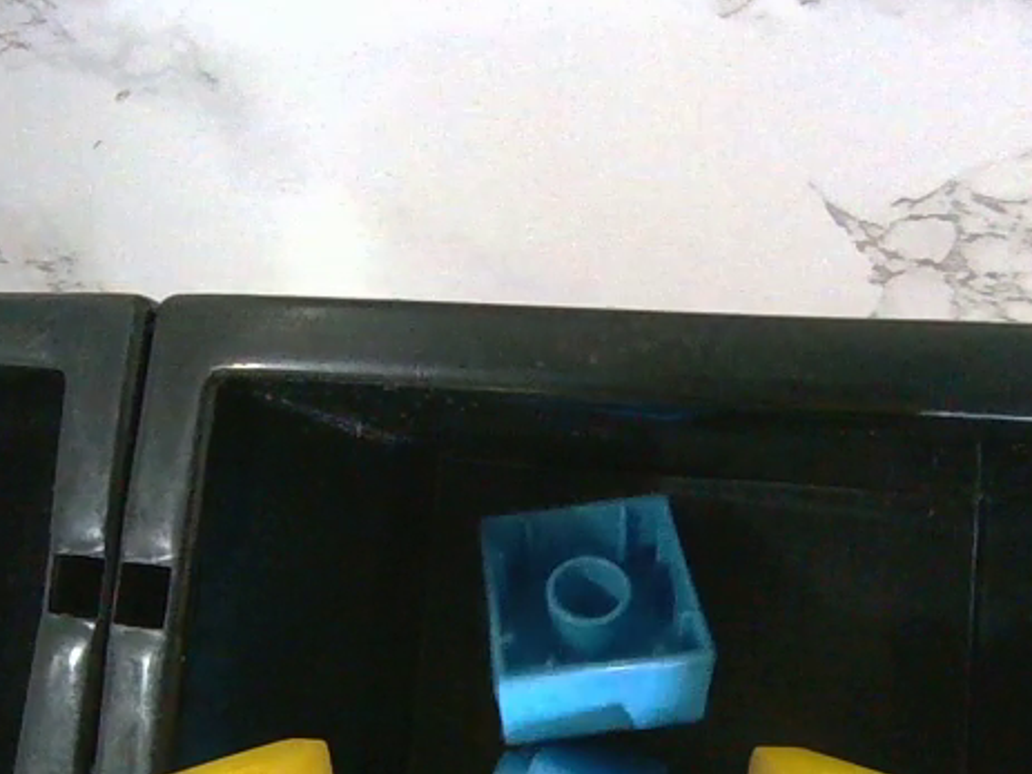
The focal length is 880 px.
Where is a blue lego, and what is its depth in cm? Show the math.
Position in the image: (602, 645)
Edge pixels: (584, 504), (612, 730)
Size in pixels = √((612 − 584)² + (730 − 504)²) = 228 px
Actual size ≈ 3.5 cm
Distance = focal length × actual size ÷ size in pixels = 880 × 3.5 ÷ 228 = 13.5 cm
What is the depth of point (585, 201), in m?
0.17
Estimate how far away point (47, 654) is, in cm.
10.0
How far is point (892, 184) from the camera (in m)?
0.16
